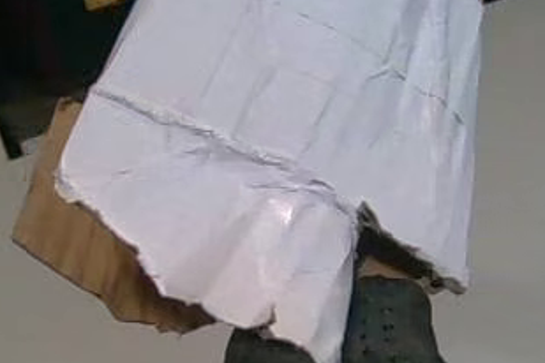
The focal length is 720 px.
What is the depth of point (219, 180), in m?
0.10
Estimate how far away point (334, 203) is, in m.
0.10
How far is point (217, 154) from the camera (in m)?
0.10
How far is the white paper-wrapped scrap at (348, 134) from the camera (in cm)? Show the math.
Physical size ≈ 6.2 cm
Edges: (135, 10), (470, 205)
Apparent size = sqrt((470 - 135)^2 + (205 - 10)^2) = 388 px
Depth = focal length * physical size / apparent size = 720 * 6.2 / 388 = 11.5 cm
